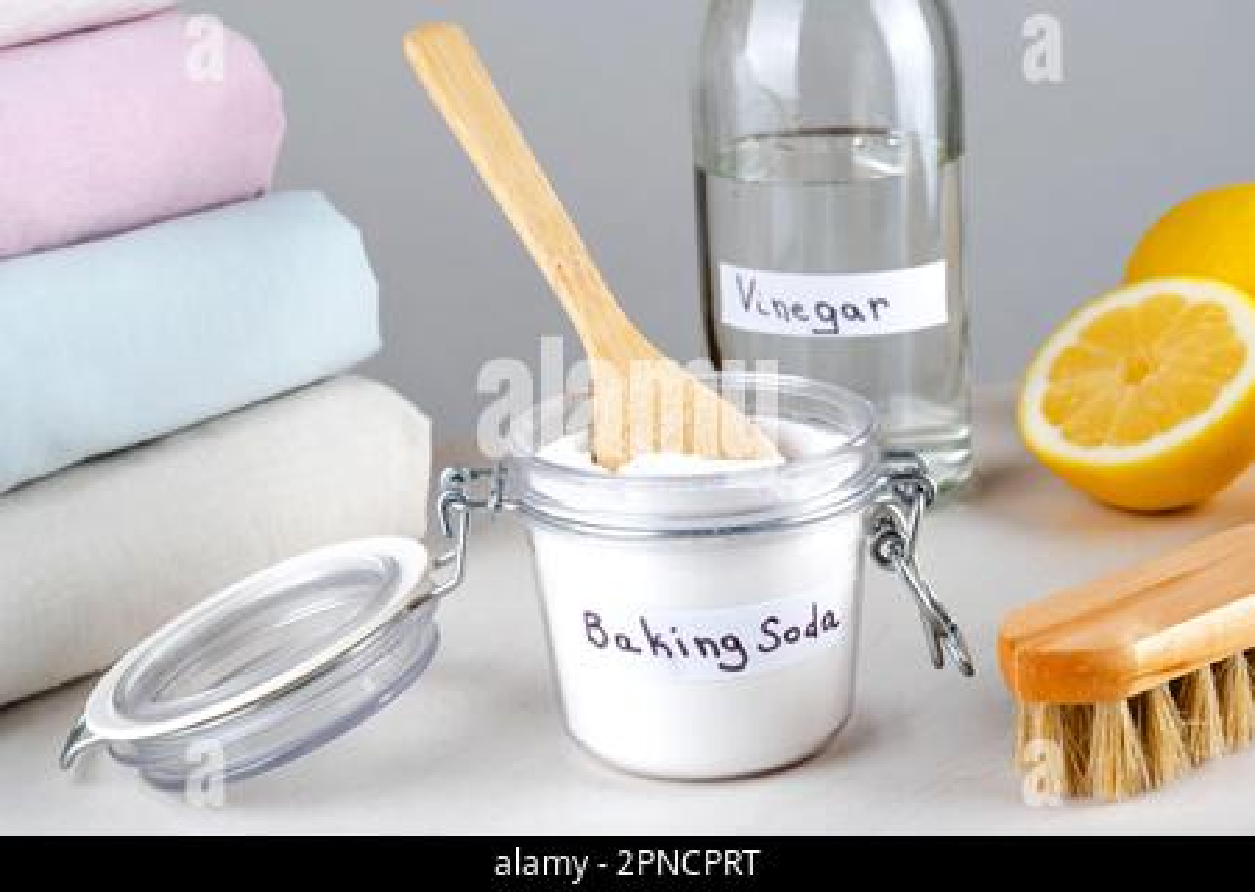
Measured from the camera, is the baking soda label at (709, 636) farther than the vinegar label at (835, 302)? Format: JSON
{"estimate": false}
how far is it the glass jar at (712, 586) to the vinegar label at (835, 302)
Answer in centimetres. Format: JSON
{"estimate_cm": 18.9}
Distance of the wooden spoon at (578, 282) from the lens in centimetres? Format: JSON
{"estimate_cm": 94.3}
